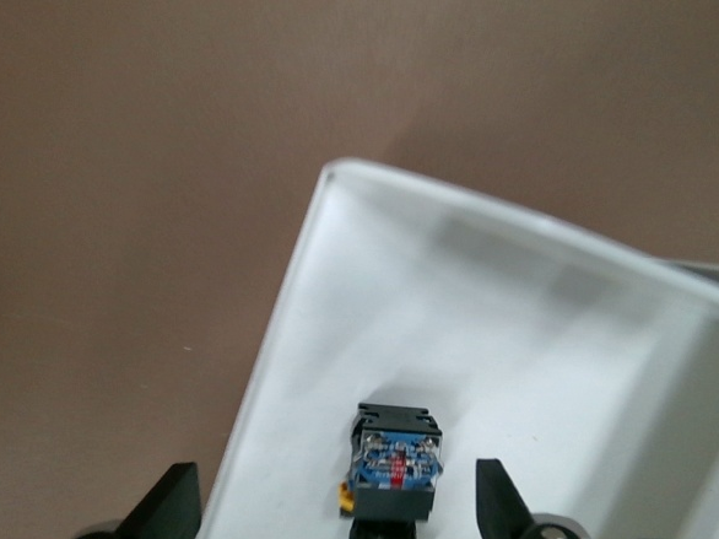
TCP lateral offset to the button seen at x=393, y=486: 2.2 cm right
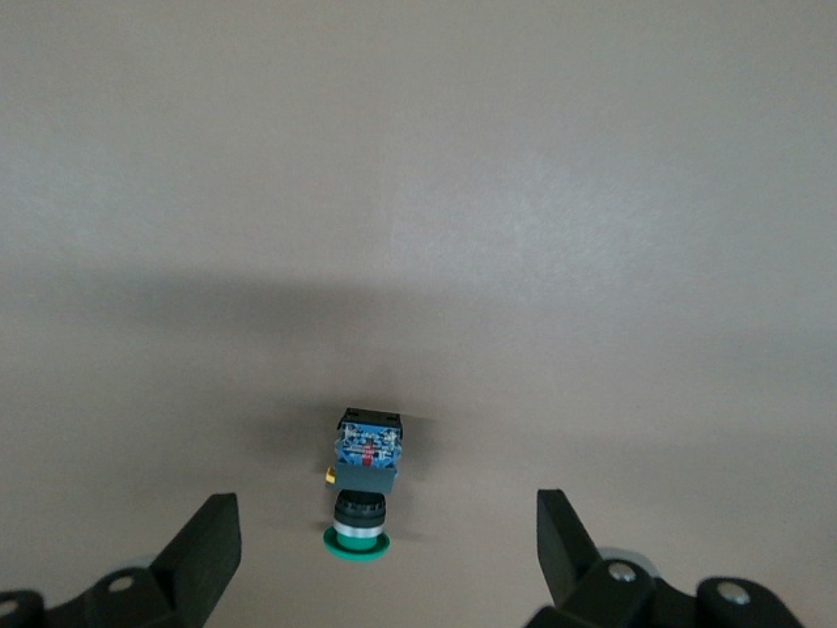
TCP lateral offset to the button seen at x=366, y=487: 1.8 cm left
